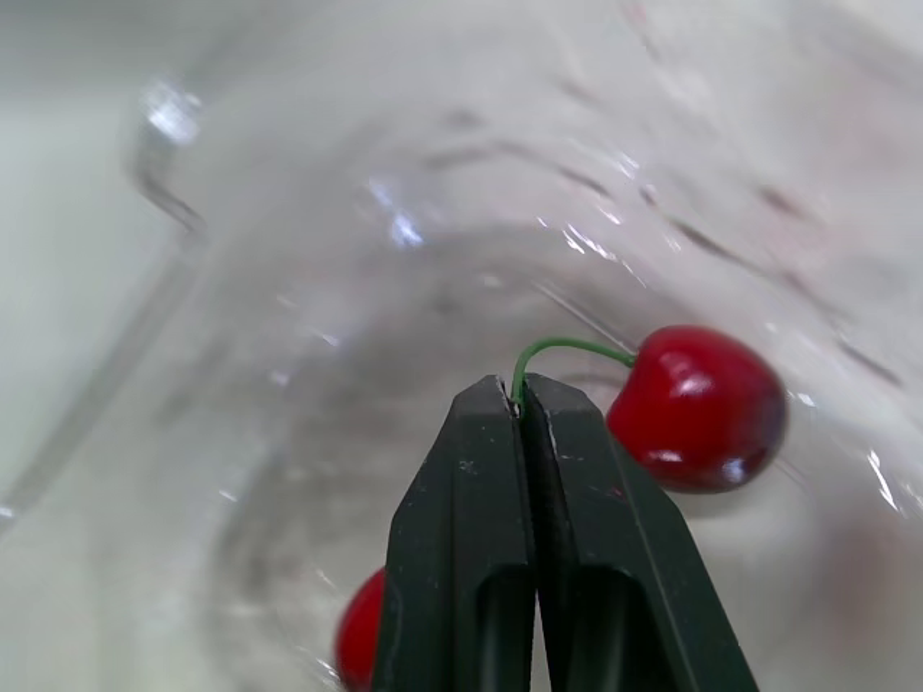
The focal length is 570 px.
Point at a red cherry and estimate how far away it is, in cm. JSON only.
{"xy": [700, 411], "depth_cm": 10.3}
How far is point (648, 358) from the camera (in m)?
0.112
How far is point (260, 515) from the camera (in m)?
0.140
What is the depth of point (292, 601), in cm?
13.8
